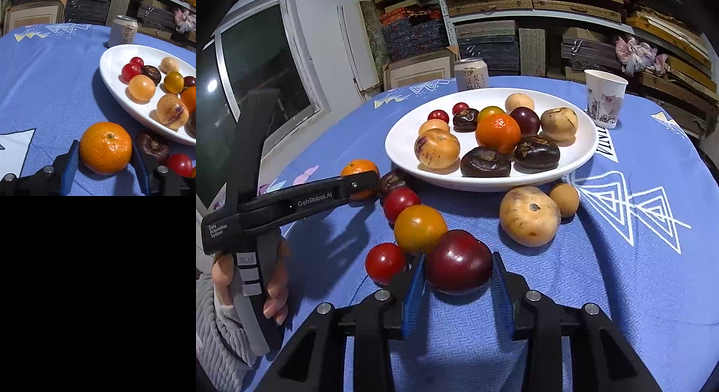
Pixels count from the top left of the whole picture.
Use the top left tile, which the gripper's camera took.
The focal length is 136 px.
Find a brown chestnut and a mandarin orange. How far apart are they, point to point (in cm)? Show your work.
Brown chestnut: at (152, 145), depth ≈ 12.8 cm
Mandarin orange: at (106, 147), depth ≈ 9.9 cm
Offset across the image ≈ 4.7 cm
Depth offset = 12.8 − 9.9 = 2.9 cm
Distance = √(offset across the image² + depth offset²) = √(4.7² + 2.9²) = 5.5 cm
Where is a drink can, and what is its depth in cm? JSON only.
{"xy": [123, 30], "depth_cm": 26.9}
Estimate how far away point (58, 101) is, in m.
0.174
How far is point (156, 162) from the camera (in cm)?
8.5
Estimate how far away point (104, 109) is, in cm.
17.7
